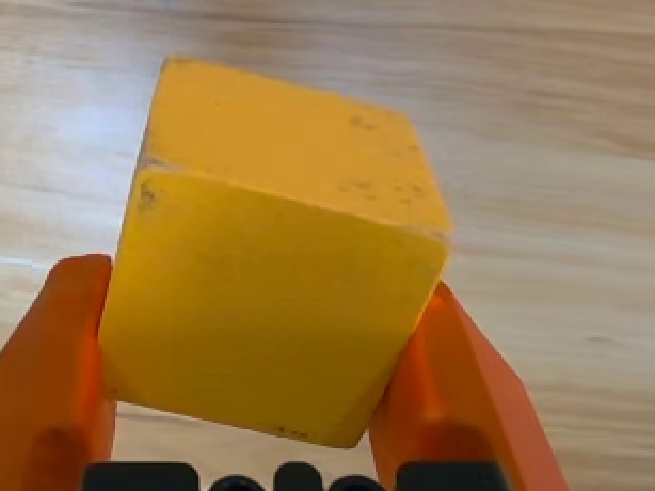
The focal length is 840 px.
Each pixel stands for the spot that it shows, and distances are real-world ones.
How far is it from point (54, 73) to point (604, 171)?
0.200 meters

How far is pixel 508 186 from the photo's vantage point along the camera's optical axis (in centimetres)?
31.6

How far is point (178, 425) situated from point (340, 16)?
0.171 m

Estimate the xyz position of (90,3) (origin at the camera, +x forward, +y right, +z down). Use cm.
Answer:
(27.5, -8.1, -8.3)

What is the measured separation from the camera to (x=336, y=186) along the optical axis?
0.114 m

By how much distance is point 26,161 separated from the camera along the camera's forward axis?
29.1 centimetres

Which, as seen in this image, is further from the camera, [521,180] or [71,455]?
[521,180]

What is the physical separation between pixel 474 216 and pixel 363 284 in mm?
209

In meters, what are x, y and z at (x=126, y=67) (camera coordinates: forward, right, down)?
(0.284, -0.070, -0.062)

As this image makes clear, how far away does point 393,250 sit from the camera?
0.373ft

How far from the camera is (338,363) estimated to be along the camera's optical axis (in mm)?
123

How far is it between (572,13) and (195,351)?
0.738ft

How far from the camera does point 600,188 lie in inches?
12.62

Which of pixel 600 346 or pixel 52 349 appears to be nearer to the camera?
pixel 52 349

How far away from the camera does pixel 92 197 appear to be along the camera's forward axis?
0.979 ft

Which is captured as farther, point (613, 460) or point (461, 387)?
point (613, 460)

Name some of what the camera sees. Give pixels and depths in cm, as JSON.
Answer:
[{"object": "small yellow cube", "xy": [280, 278], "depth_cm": 11.5}]

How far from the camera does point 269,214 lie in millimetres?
109
